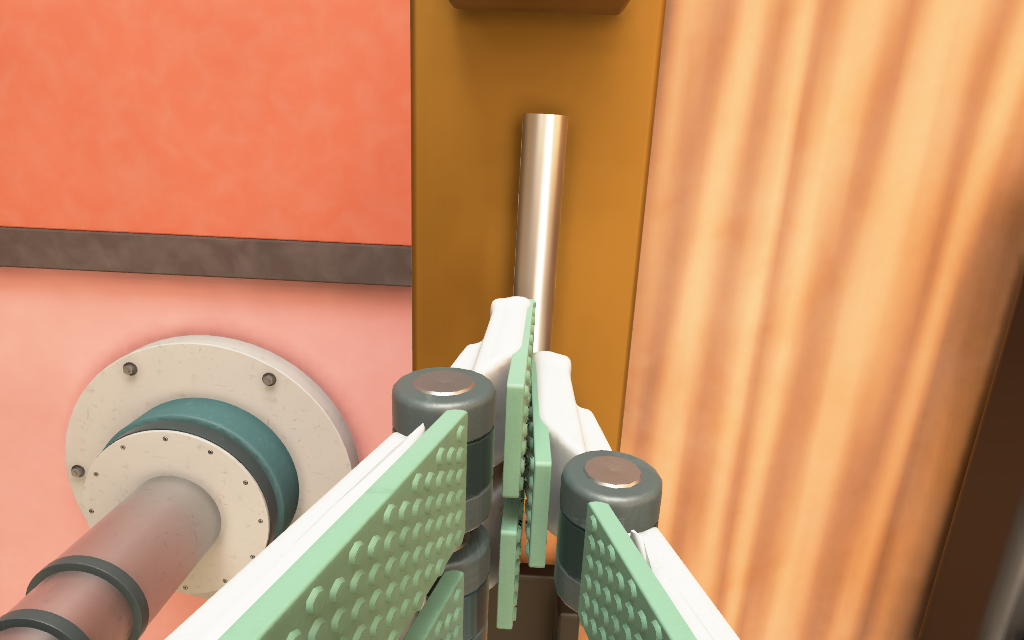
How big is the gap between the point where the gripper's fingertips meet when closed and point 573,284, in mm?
80

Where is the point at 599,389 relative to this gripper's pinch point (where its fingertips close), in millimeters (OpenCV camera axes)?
(32, 1, 77)

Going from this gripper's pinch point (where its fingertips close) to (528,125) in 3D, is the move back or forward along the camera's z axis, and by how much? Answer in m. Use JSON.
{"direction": "forward", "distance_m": 0.036}

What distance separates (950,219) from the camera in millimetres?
244

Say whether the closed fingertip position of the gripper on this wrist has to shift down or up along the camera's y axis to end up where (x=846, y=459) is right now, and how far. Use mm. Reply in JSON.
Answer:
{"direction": "down", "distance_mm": 35}

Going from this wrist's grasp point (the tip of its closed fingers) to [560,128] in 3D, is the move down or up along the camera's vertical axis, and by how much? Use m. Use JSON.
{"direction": "up", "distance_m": 0.094}

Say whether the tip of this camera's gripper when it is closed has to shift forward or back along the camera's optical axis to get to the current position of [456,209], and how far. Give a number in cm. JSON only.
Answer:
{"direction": "forward", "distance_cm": 5.8}

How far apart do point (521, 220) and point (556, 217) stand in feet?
0.042

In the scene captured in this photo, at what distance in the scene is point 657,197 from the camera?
24.5 centimetres

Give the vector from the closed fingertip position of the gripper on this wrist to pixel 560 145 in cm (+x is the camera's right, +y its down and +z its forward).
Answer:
(1.2, -8.9, 3.7)

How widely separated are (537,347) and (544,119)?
0.270 feet

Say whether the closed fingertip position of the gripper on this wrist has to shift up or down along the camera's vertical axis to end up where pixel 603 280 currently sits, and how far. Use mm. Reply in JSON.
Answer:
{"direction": "up", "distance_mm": 44}

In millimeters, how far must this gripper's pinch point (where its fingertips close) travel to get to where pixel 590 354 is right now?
79

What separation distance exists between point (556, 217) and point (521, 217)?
0.013 metres

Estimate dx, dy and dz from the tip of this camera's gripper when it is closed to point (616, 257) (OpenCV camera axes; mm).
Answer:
(36, -52, 61)

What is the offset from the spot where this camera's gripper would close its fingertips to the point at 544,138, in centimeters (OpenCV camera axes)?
(0.7, -9.0, 3.5)

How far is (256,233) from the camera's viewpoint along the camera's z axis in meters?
1.033

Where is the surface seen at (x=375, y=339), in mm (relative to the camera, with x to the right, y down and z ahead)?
(-252, 36, 1118)

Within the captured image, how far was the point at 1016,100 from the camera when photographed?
0.230 metres

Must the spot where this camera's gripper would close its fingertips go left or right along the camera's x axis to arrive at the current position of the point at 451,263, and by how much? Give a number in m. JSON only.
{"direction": "left", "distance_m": 0.028}
